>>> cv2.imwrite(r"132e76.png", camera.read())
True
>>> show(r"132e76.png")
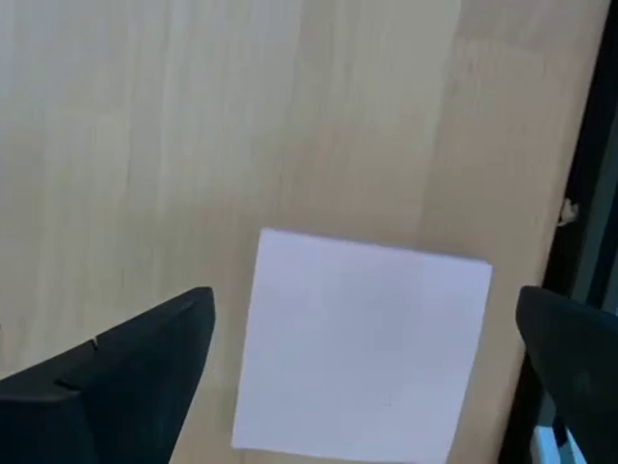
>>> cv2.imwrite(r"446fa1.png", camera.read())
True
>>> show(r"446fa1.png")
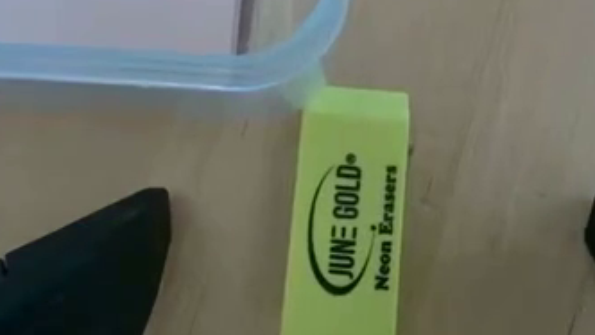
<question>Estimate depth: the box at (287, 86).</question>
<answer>4.3 inches</answer>
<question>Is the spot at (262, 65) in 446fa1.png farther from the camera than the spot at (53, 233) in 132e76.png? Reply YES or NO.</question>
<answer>NO</answer>
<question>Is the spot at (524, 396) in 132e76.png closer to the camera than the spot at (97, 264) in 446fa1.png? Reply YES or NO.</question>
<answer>NO</answer>
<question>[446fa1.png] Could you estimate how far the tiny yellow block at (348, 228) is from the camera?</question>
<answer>4.1 inches</answer>
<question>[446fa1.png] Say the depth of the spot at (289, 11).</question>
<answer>4.5 inches</answer>
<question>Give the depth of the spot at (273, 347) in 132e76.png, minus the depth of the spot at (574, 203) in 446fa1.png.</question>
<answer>1.2 inches</answer>
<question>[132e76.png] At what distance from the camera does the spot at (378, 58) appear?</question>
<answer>5.0 inches</answer>
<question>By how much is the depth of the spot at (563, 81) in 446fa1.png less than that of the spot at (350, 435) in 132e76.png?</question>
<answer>1.4 inches</answer>
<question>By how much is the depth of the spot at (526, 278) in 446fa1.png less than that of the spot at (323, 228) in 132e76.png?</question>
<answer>1.2 inches</answer>
